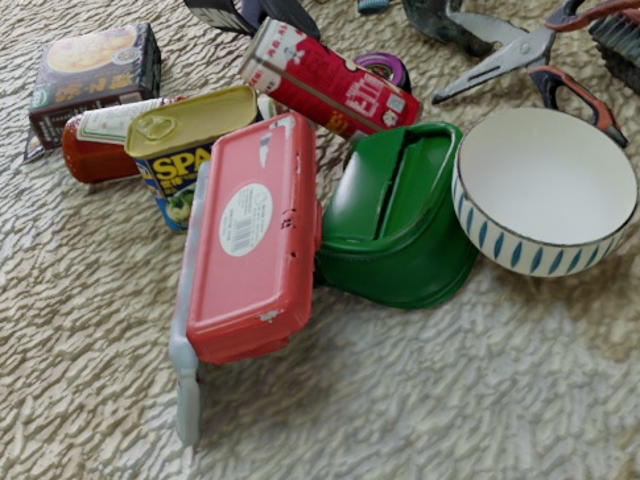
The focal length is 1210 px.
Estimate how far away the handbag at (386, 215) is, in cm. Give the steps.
Opposite edges: (401, 126), (401, 309)
True size ≈ 12.4 cm
Size in the image = 309 - 126 = 183 px
Depth = focal length × true size / size in the image = 1210 × 12.4 / 183 = 82.0 cm
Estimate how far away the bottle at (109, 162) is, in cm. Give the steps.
Opposite edges: (62, 156), (277, 107)
True size ≈ 17.6 cm
Size in the image = √((277 - 62)² + (156 - 107)²) = 221 px
Depth = focal length × true size / size in the image = 1210 × 17.6 / 221 = 96.4 cm
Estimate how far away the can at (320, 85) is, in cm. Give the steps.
Opposite edges: (254, 34), (413, 124)
True size ≈ 13.4 cm
Size in the image = √((413 - 254)² + (124 - 34)²) = 183 px
Depth = focal length × true size / size in the image = 1210 × 13.4 / 183 = 88.6 cm
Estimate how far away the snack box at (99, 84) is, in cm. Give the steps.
Opposite edges: (28, 114), (159, 46)
True size ≈ 13.1 cm
Size in the image = √((159 - 28)² + (114 - 46)²) = 148 px
Depth = focal length × true size / size in the image = 1210 × 13.1 / 148 = 107.1 cm
